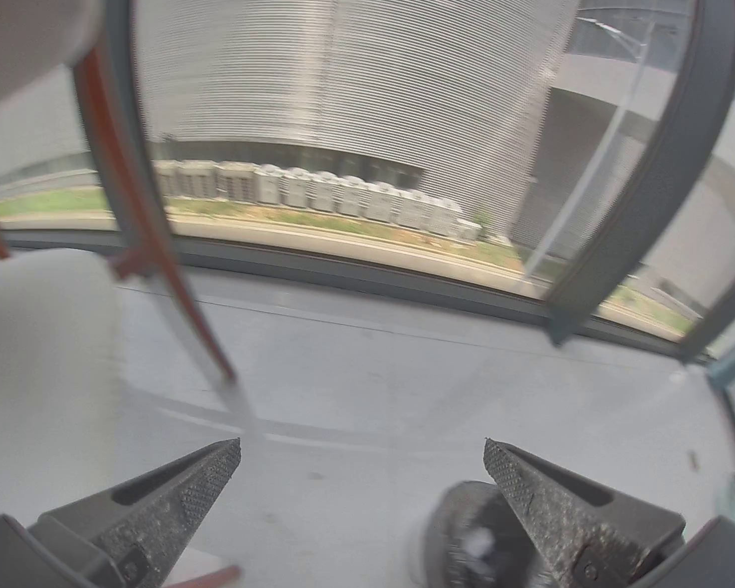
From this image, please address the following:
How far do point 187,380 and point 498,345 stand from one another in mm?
905

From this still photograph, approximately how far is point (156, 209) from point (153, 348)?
0.426 m

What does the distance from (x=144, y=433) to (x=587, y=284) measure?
1.363 m

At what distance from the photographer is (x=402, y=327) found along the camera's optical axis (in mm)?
764

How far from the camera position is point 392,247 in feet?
2.693

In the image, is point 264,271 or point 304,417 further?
point 264,271

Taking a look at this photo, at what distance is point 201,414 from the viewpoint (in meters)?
0.473

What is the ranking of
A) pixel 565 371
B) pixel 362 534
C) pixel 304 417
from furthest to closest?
pixel 565 371 → pixel 304 417 → pixel 362 534

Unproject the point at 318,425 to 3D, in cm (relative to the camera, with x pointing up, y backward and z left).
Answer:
(-28.9, -52.1, 10.8)

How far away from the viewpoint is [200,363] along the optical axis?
0.557 meters

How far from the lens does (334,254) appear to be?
2.704 feet

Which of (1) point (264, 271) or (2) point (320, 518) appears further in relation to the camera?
(1) point (264, 271)

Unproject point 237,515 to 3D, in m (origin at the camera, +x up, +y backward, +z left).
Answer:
(-0.423, -0.354, 0.248)

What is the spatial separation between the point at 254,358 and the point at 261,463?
0.257 metres

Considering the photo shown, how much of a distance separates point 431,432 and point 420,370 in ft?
0.555

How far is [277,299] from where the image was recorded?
2.450 feet

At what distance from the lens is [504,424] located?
595 millimetres

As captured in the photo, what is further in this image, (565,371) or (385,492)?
(565,371)

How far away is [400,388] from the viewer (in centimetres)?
62.4

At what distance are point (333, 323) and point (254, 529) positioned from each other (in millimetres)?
537

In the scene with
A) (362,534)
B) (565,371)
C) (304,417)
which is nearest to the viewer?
(362,534)

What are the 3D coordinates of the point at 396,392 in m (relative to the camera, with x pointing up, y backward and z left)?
(-0.244, -0.614, -0.074)

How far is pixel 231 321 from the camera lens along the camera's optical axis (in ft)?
2.169
